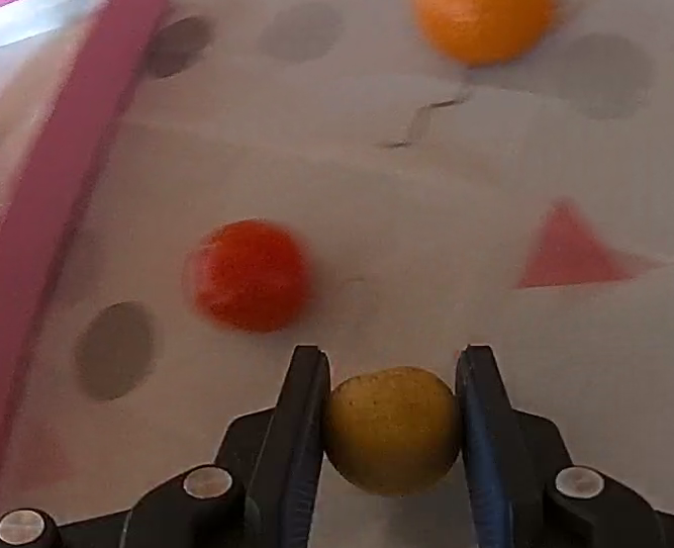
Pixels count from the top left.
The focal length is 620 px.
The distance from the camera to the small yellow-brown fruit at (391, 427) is 108 millimetres.
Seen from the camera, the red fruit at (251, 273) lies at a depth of 152 millimetres.
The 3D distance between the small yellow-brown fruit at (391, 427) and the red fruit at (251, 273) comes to 60 millimetres.
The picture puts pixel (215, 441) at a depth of 159 millimetres.
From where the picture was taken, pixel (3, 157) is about 246 millimetres away.
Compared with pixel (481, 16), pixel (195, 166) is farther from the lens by 45 millimetres.
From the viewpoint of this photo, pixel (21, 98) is 260 millimetres away.
